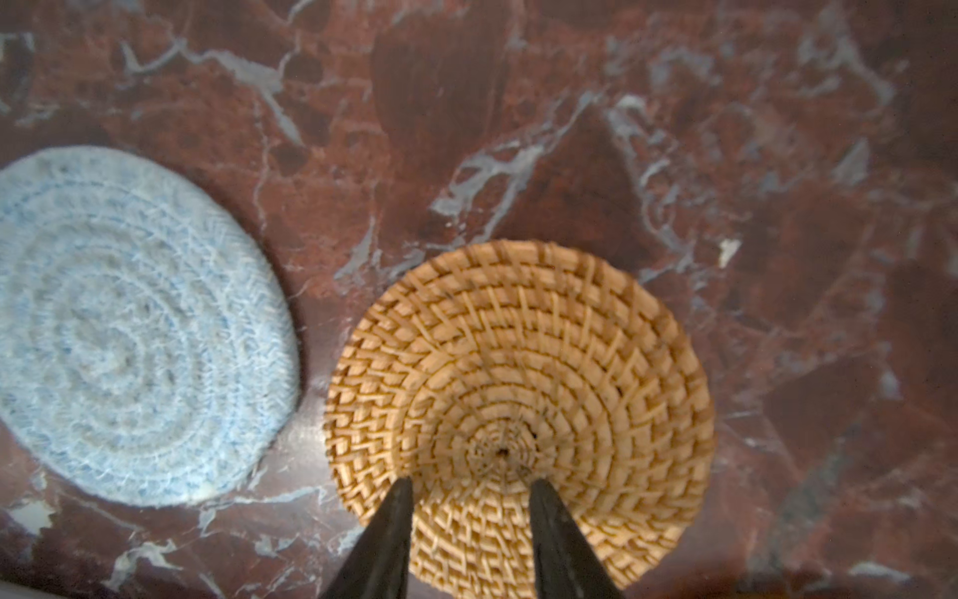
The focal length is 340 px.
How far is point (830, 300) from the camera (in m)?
0.08
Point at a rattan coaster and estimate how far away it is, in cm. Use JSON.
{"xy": [518, 352], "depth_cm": 8.7}
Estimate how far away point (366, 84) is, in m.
0.08
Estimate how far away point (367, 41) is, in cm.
8.1
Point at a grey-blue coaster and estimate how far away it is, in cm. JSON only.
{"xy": [130, 327], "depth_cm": 9.9}
